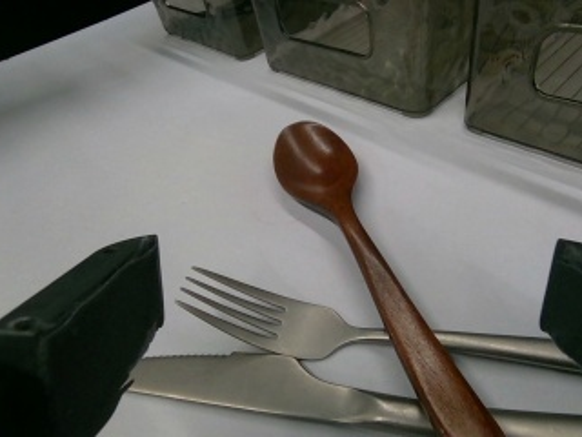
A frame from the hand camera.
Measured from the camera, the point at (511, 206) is 16.9 centimetres away.
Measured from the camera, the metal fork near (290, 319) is 15.6 centimetres away.
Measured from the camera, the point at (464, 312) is 14.2 centimetres away.
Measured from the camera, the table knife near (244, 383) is 14.1 centimetres away.
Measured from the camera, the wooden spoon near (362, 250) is 15.7 centimetres away.
